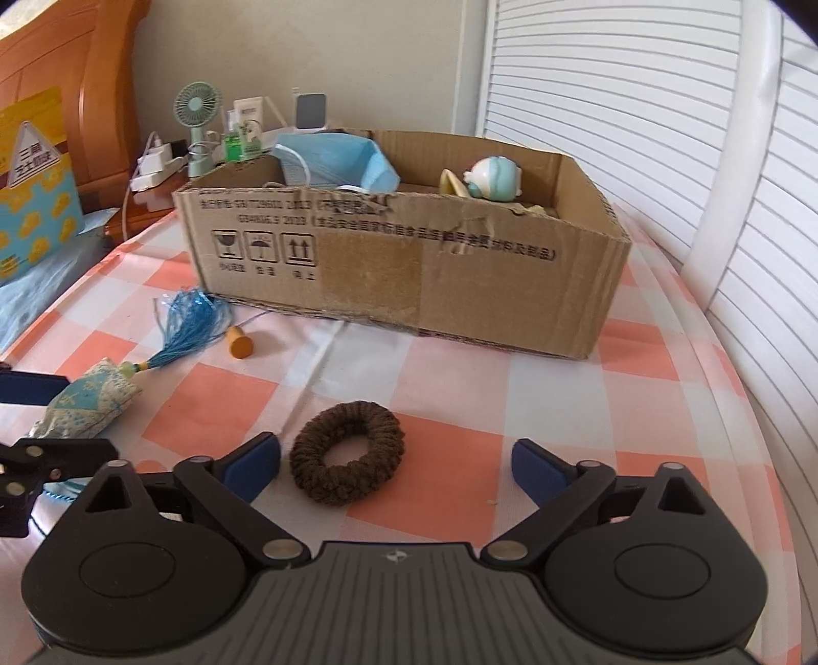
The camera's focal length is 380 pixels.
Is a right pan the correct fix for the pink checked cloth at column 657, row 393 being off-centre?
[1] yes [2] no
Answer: 1
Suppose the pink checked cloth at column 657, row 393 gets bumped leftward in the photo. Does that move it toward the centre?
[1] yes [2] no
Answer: 1
